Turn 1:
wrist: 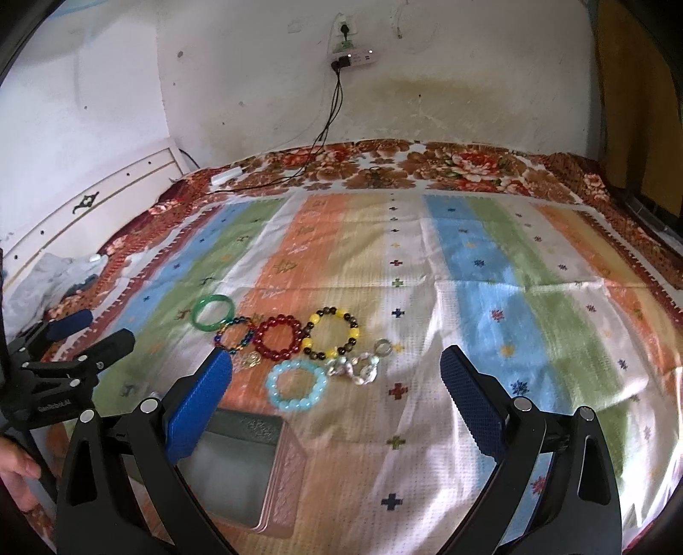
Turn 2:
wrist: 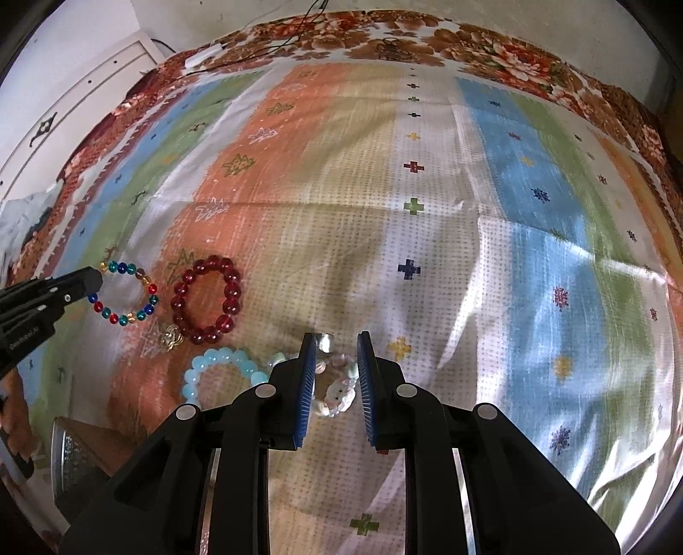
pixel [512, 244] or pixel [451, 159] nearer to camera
Going with pixel [512, 244].

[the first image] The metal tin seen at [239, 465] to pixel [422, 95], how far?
I'd say 117.8cm.

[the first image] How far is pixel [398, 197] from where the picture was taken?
Somewhere near 67.3cm.

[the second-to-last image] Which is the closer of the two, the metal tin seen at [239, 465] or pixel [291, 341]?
It's the metal tin seen at [239, 465].

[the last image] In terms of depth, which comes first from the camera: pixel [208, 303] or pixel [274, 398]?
Pixel [274, 398] is closest.

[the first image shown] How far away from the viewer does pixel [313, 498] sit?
Roughly 16.2cm from the viewpoint.

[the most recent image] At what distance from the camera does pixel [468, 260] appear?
Pixel [468, 260] sits about 18.1cm away.

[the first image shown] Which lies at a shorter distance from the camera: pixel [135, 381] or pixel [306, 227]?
Should be pixel [135, 381].

